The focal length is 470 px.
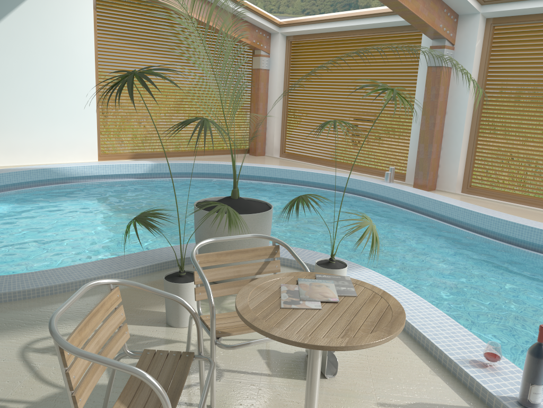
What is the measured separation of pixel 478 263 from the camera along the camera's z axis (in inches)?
219

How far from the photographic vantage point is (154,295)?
3.64 meters

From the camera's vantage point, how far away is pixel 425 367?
2.84 m

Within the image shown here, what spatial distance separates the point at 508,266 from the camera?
551cm

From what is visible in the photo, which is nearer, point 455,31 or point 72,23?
point 455,31

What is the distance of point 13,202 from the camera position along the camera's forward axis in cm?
729

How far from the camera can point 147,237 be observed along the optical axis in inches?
232

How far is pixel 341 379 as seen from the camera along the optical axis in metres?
2.68

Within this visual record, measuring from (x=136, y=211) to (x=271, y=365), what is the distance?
4.89 m

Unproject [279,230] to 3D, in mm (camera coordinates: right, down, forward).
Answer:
(114, 370, 6500)

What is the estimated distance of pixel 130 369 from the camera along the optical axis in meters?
1.57

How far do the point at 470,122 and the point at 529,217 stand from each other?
2.15m

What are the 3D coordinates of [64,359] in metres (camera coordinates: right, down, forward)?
(-0.71, 0.53, 1.61)

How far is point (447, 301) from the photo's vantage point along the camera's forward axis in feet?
14.6

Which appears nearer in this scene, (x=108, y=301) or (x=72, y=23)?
(x=108, y=301)

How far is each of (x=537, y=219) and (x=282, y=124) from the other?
265 inches

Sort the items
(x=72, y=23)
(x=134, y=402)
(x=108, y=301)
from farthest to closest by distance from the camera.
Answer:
(x=72, y=23) > (x=108, y=301) > (x=134, y=402)

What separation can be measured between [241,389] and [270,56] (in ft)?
34.2

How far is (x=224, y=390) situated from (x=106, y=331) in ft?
2.76

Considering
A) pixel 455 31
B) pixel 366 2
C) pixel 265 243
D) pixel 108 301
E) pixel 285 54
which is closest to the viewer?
pixel 108 301

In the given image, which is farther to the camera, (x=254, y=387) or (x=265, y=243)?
(x=265, y=243)

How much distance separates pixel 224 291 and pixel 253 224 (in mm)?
1071

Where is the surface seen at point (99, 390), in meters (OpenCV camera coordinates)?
(-0.90, 0.98, 2.47)
